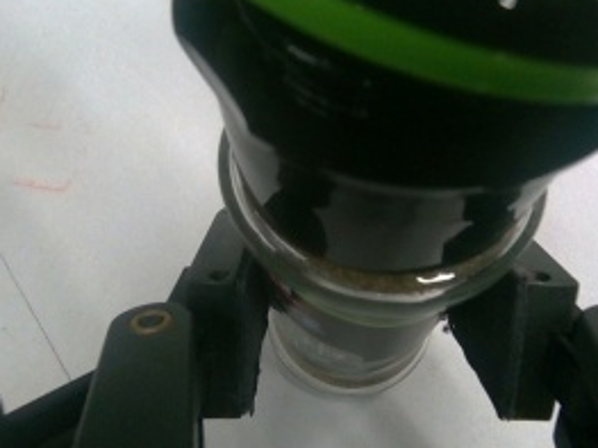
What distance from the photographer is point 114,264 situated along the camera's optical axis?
0.466ft

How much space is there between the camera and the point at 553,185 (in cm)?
15.0

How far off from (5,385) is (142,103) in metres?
0.094

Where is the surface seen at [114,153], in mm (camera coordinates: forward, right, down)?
(159, -59, -23)

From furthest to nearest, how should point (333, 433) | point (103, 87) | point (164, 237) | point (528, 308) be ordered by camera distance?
point (103, 87)
point (164, 237)
point (333, 433)
point (528, 308)

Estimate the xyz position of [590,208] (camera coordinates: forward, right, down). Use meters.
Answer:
(0.146, 0.088, -0.005)

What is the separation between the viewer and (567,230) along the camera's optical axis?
143 millimetres

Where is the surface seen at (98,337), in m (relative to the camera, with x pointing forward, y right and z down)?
(0.133, -0.053, 0.030)

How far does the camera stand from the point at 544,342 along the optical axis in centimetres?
7.1

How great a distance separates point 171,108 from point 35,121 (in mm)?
45

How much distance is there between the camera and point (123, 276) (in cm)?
14.0

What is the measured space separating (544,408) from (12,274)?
0.137m

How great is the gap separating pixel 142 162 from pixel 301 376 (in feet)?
0.274

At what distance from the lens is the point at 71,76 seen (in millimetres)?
175

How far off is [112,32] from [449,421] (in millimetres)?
172

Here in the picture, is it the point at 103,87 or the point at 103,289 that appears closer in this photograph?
the point at 103,289

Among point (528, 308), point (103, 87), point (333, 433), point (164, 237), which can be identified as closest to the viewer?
point (528, 308)

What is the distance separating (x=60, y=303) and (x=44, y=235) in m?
0.023

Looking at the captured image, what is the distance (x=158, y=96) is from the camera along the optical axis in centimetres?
17.0

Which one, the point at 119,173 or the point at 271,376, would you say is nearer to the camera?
the point at 271,376

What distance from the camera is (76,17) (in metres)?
0.188

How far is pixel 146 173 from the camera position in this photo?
0.511ft
